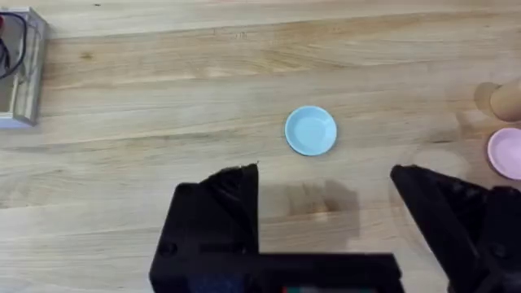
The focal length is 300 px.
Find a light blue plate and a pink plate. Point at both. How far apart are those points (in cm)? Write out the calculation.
Light blue plate: at (310, 129), depth ≈ 46.4 cm
Pink plate: at (507, 152), depth ≈ 45.5 cm
Difference across the image ≈ 30.3 cm
Depth difference = 46.4 - 45.5 = 0.9 cm
Distance = √(difference across the image² + depth difference²) = √(30.3² + 0.9²) = 30.3 cm
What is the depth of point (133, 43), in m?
0.50
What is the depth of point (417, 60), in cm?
49.5
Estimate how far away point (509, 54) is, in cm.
49.7
